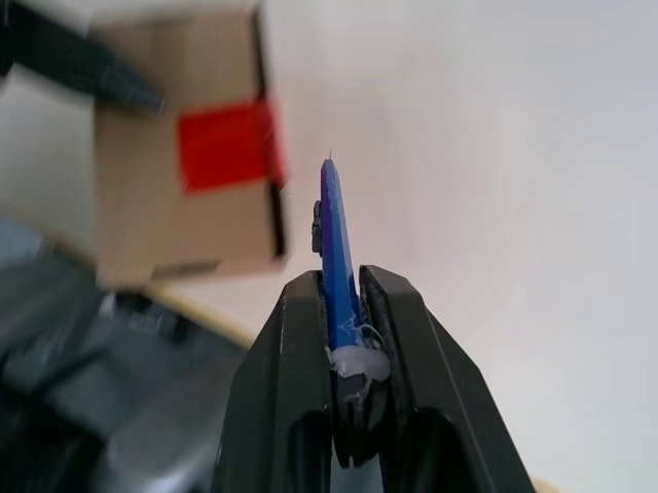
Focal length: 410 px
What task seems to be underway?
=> The gripper seems to be moving a thin blue object over the pale surface.
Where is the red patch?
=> On the brown cardboard box
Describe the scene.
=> Black gripper jaws hold a thin blue object above a pale, whitish surface. To the left is a blurry brown cardboard box with a red patch, and a dark pointed object reaches in at the top left corner. Past the surface's edge, the lower left is dark and cluttered.
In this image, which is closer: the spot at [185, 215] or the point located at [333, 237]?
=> point located at [333, 237]
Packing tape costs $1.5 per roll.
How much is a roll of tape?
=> $1.5
